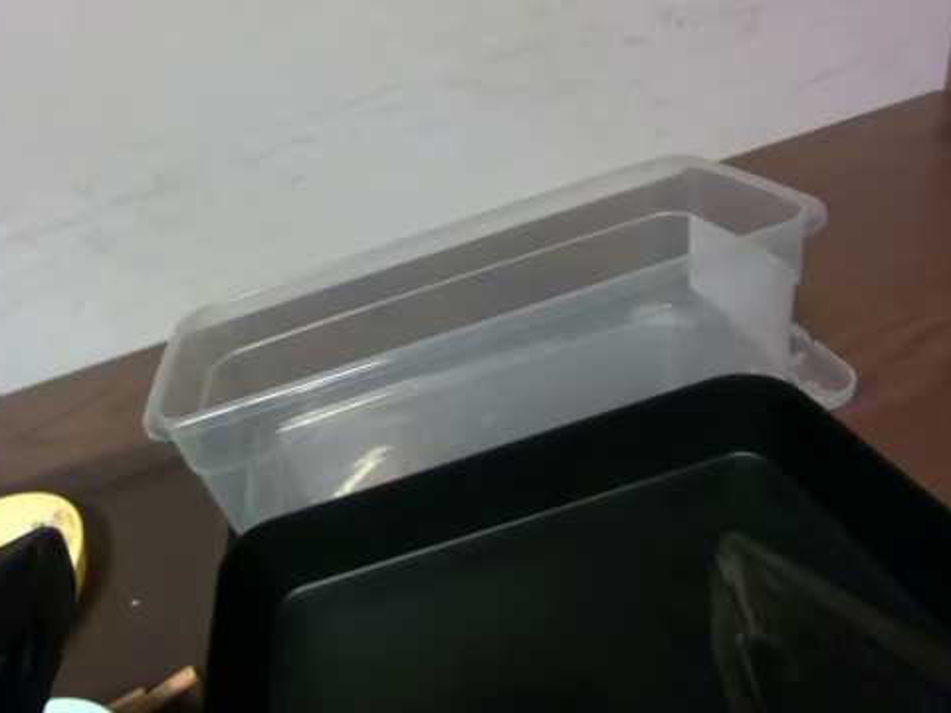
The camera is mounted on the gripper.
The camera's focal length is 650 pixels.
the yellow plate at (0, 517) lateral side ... left
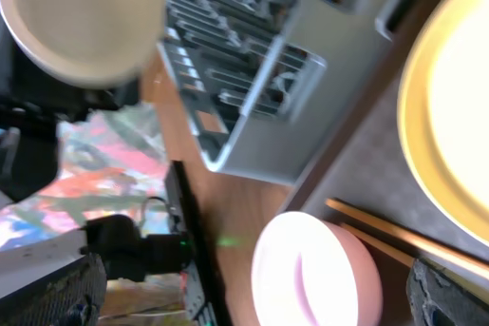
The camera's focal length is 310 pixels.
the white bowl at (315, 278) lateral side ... right
